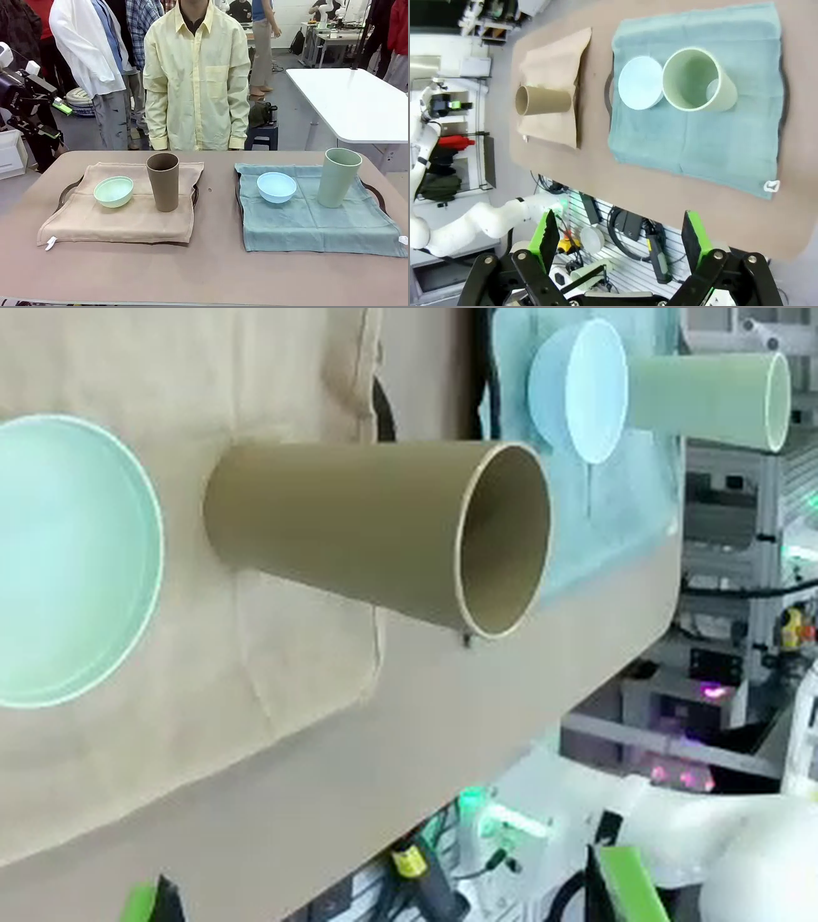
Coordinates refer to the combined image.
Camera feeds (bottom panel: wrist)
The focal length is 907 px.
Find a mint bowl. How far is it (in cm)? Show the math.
Position in the image: (36, 560)
Opposite edges: (33, 416), (33, 708)
Size in pixels = 708 - 416 = 292 px
Actual size: about 11.9 cm
Depth = focal length * actual size / size in pixels = 907 * 11.9 / 292 = 37.0 cm
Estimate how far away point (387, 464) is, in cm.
39.9
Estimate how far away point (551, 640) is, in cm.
84.1
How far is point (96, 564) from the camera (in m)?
0.387
